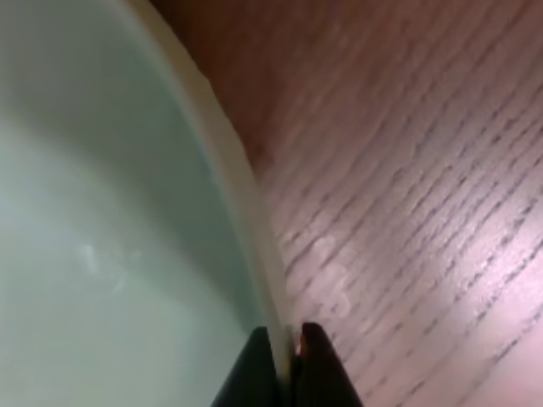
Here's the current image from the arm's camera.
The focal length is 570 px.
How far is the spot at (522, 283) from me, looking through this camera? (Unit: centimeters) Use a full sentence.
The spot at (522, 283) is at a depth of 15.5 centimeters.
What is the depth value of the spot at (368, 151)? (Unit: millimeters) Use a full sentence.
The distance between the lens and the spot at (368, 151) is 142 millimeters.
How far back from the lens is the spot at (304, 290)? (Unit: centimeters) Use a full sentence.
Seen from the camera, the spot at (304, 290) lies at a depth of 16.1 centimeters.
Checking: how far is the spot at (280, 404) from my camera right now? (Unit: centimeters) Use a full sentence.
Measured from the camera, the spot at (280, 404) is 7.3 centimeters away.
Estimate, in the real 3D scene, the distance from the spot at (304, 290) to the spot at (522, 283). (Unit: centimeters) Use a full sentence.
A string stretched from the spot at (304, 290) to the spot at (522, 283) would measure 5.9 centimeters.
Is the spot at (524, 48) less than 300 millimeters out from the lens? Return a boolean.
true
